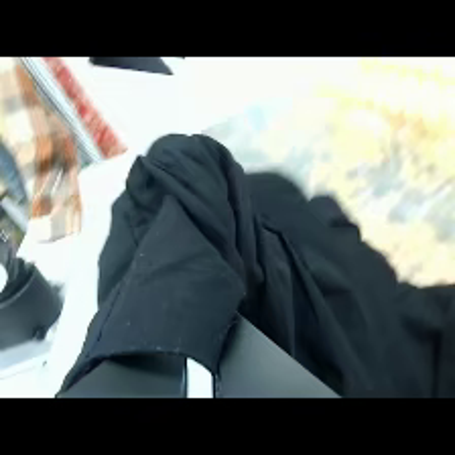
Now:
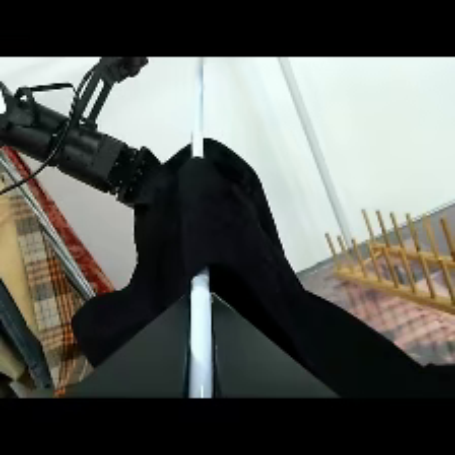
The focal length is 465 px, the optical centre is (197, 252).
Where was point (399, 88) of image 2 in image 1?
out of view
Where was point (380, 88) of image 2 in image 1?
out of view
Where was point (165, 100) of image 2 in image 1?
out of view
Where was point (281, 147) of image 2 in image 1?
out of view
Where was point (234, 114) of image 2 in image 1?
out of view
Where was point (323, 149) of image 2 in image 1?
out of view
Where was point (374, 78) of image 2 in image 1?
out of view
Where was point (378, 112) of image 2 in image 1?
out of view
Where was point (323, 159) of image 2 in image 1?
out of view
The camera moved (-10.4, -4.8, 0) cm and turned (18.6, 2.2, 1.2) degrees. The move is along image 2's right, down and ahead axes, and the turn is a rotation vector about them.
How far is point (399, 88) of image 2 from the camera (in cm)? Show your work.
Same point in image 1: out of view, so can't triangulate
Estimated depth ≈ 113.4 cm
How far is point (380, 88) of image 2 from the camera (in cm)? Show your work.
Same point in image 1: out of view, so can't triangulate
Estimated depth ≈ 113.1 cm
